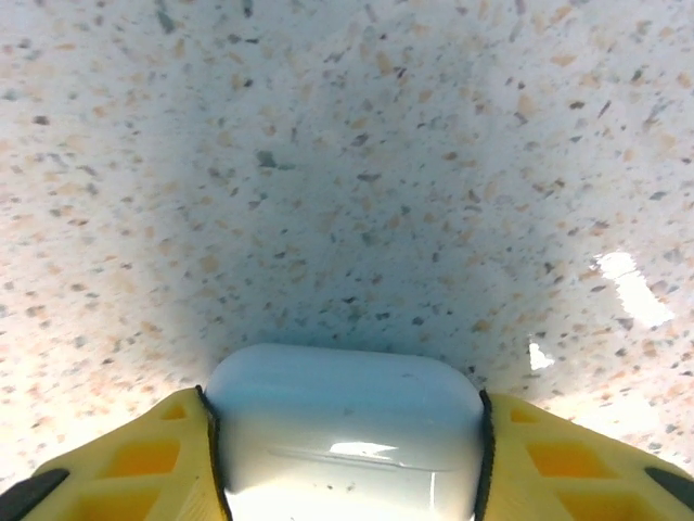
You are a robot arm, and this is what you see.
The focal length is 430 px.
Point to a closed white charging case.
Answer: column 345, row 429
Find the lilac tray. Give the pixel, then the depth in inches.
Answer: I can't spot any lilac tray.
